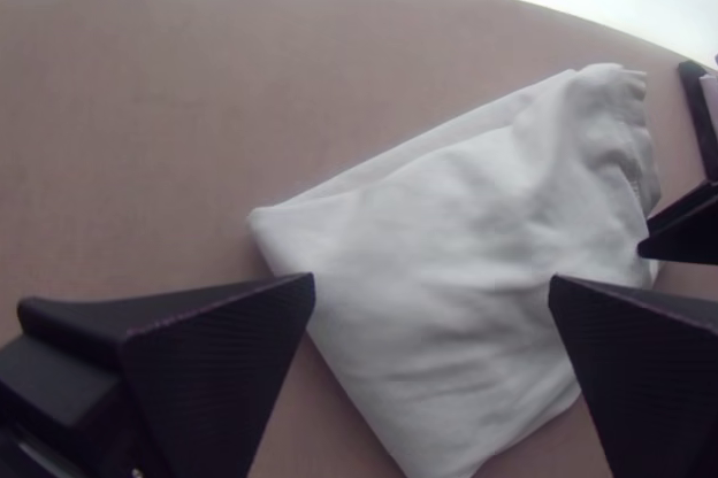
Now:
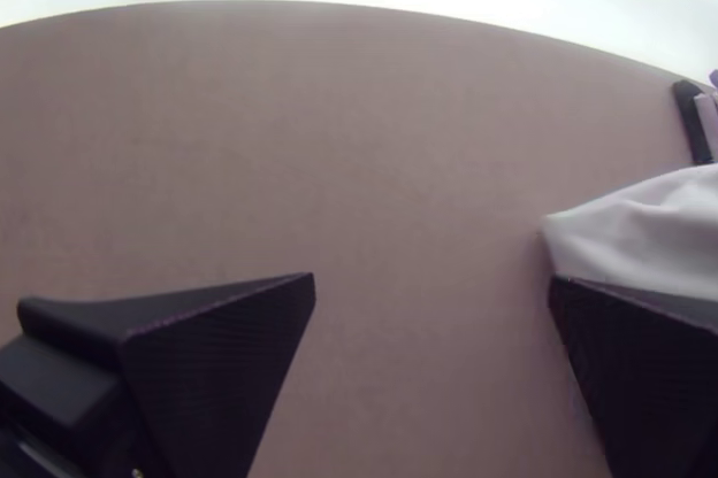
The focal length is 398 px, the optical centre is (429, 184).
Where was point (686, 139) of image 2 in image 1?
[690, 118]
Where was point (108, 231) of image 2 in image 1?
[105, 193]
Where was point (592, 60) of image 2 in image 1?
[598, 35]
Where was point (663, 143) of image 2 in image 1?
[667, 120]
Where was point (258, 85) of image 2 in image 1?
[261, 47]
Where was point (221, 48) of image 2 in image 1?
[224, 12]
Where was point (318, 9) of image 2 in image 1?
out of view
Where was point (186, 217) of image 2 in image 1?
[185, 178]
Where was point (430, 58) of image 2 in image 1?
[436, 24]
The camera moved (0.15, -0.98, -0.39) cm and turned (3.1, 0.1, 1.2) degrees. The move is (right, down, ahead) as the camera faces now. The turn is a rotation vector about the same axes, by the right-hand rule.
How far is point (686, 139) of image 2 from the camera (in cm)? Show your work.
Match in image 1: (690, 118)
Lens distortion: too large to triangulate
Estimated depth ~ 45.3 cm
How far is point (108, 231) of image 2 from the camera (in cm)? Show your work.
Match in image 1: (105, 193)
Lens distortion: too large to triangulate
Estimated depth ~ 19.4 cm
